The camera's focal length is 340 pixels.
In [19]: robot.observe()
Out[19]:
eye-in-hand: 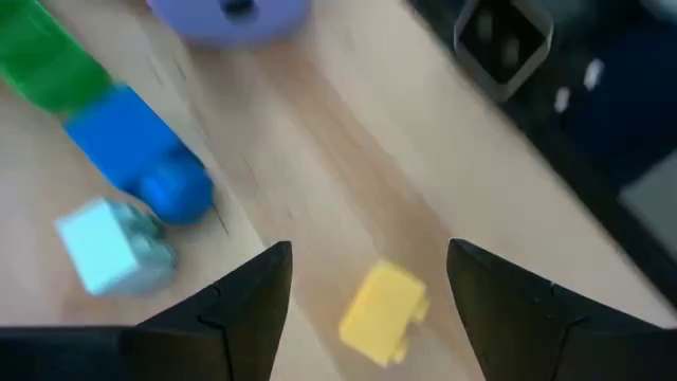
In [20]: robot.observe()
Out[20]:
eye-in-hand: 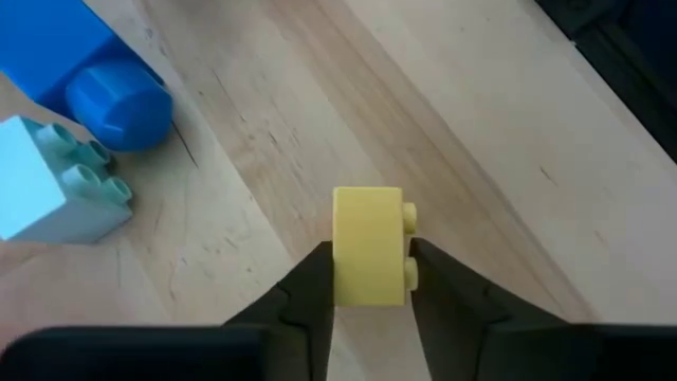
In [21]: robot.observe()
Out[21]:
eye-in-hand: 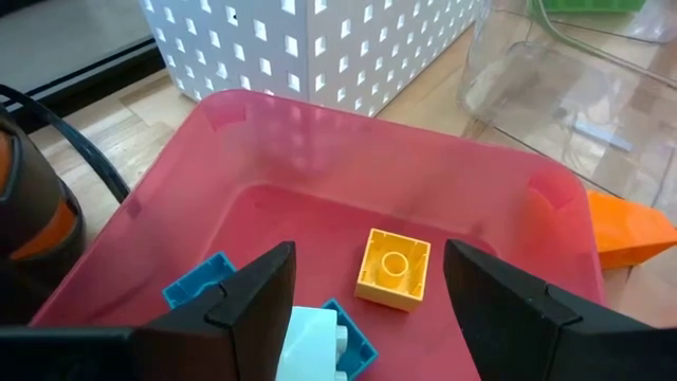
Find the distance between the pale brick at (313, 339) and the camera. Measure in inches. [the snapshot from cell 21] approx. 5 inches
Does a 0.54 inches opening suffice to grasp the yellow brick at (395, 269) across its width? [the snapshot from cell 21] nope
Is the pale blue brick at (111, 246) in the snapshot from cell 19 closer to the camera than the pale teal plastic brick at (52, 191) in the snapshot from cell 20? nope
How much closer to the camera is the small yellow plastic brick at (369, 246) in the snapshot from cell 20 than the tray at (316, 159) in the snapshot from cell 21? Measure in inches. 4 inches
